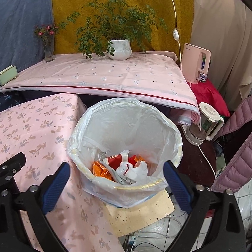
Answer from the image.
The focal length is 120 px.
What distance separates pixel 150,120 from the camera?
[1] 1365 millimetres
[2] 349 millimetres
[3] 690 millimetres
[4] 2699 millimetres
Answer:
2
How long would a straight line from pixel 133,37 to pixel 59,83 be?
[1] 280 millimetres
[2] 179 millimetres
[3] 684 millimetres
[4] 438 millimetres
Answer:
4
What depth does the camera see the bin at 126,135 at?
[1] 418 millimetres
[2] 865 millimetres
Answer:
1
